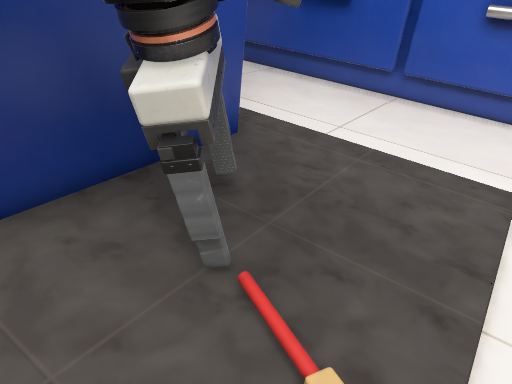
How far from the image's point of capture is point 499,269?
1.353ft

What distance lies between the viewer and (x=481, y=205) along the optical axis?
0.521 metres

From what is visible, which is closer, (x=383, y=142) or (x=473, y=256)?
(x=473, y=256)

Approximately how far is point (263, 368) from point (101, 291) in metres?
0.146

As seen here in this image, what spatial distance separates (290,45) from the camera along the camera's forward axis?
114.3 cm

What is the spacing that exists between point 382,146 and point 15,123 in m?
0.566

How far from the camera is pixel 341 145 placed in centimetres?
66.7

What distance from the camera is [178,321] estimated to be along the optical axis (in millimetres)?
300

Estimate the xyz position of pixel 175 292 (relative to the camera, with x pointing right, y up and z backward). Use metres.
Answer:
(-0.067, -0.084, -0.327)

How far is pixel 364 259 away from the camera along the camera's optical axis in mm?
392

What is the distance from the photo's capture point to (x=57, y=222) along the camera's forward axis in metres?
0.396

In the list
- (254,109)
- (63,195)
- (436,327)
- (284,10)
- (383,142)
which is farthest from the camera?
(284,10)

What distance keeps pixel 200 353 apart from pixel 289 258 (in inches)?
5.37

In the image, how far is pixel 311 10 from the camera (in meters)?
1.071

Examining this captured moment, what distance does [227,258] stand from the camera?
34.7 cm

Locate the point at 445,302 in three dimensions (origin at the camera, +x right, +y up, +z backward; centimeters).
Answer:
(16.9, -9.8, -34.8)

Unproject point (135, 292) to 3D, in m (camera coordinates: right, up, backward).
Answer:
(-0.099, -0.083, -0.322)

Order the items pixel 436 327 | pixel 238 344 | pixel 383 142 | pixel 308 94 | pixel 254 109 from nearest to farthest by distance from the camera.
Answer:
1. pixel 238 344
2. pixel 436 327
3. pixel 383 142
4. pixel 254 109
5. pixel 308 94

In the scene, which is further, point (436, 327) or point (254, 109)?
point (254, 109)

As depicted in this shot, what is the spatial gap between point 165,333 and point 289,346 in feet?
0.301

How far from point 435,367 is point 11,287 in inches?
13.12

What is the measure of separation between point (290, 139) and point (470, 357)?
0.442m

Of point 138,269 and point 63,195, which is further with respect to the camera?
point 63,195
